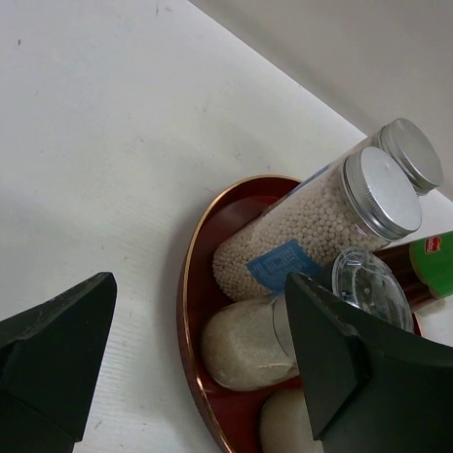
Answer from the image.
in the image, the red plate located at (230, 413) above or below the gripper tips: below
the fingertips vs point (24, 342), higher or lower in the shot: higher
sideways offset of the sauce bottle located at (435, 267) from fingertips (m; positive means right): +0.144
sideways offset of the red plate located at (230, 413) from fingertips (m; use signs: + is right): +0.018
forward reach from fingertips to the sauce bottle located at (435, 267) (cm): 5.3
